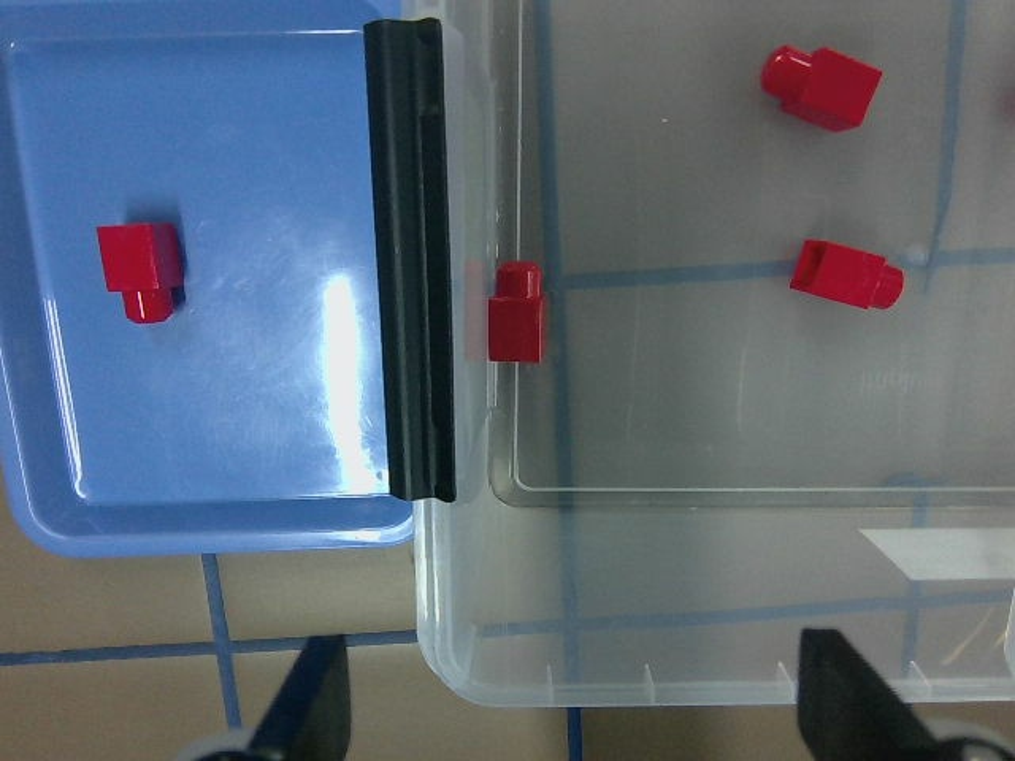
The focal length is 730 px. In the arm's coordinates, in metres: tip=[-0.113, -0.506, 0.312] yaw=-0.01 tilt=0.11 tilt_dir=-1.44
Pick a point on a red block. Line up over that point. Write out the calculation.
Red block: at (827, 87)
Spot straight below the gripper: (523, 366)
Gap right in the picture ≈ 0.167 m
Gap up in the picture ≈ 0.161 m
Picture right, in the arm's axes = (cos(yaw), sin(yaw)) = (cos(-0.01), sin(-0.01)) = (1.000, -0.010)
Picture up, in the arm's axes = (-sin(yaw), cos(yaw)) = (0.010, 1.000)
Move = gap right × picture right + gap up × picture up = 0.167 × (1.000, -0.010) + 0.161 × (0.010, 1.000) = (0.169, 0.159) m
New position = tip + move = (-0.113, -0.506) + (0.169, 0.159) = (0.056, -0.347) m
Length of the move = √(0.169² + 0.159²) = 0.232 m
Lined up before moving (within 0.02 m)? 0.232 ≥ 0.02, so no
